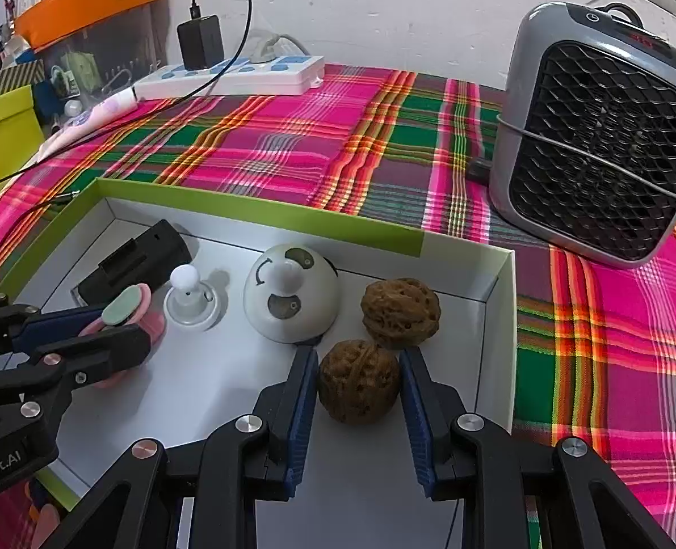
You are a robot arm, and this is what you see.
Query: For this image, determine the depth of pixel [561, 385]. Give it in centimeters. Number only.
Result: 12.2
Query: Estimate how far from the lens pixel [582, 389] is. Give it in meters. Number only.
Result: 0.119
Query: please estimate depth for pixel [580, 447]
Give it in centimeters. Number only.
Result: 6.0
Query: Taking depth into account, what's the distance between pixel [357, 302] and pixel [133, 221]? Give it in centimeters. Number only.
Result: 15.5
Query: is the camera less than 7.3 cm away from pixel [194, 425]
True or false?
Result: false
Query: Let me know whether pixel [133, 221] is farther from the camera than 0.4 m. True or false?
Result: false
